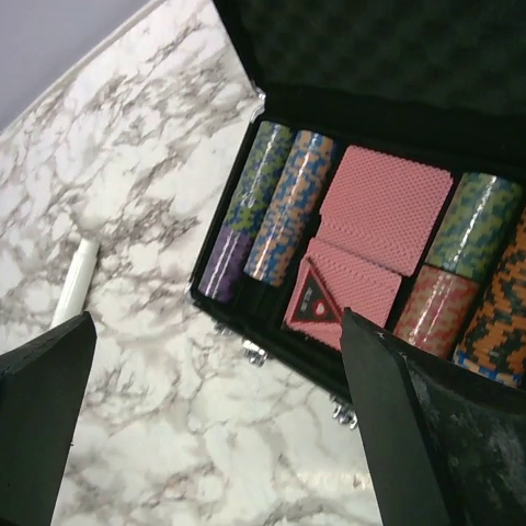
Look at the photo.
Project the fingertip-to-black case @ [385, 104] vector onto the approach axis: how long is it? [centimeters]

About 23.0 centimeters.

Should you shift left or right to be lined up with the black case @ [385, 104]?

Right.

